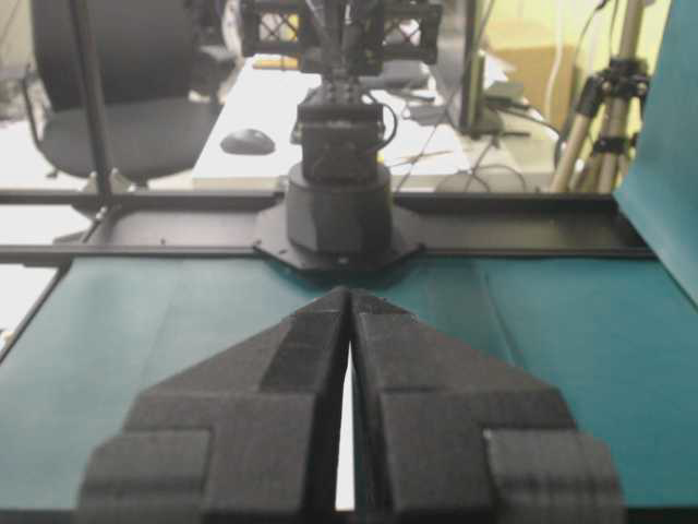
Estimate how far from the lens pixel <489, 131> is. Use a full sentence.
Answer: The estimated depth of pixel <489, 131> from the camera is 142.6 cm.
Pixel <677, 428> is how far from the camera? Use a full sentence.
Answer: Pixel <677, 428> sits 55.5 cm from the camera.
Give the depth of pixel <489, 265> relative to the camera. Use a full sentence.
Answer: The camera sees pixel <489, 265> at a depth of 77.8 cm.
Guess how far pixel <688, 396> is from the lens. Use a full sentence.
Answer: The range from the camera to pixel <688, 396> is 59.0 cm.
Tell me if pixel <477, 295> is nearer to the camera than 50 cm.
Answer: nope
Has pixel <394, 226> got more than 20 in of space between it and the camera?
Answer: yep
